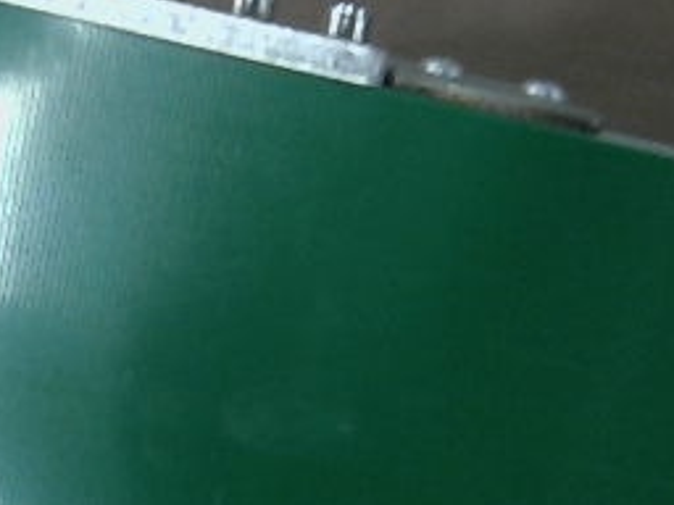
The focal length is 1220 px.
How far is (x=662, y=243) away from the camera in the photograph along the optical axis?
7.51 inches

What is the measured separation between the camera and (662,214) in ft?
0.623

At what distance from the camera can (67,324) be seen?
0.188m

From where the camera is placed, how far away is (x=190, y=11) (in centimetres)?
17.8

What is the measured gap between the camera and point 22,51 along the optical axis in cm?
17.9

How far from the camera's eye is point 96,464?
0.192 m

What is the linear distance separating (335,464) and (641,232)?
5.9 centimetres

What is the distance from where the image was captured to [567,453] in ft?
0.644

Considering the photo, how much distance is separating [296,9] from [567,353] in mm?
95

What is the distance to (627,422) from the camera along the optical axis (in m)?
0.196

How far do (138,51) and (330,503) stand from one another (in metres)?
0.077

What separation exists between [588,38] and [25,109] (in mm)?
121

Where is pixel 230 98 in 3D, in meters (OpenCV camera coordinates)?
(-0.016, -0.023, 0.183)

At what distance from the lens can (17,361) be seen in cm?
18.9

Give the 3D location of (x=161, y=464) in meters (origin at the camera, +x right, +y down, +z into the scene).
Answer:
(-0.028, 0.034, 0.193)

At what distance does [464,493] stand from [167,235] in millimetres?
63

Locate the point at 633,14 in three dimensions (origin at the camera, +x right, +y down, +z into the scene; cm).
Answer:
(5.7, -4.6, 25.1)
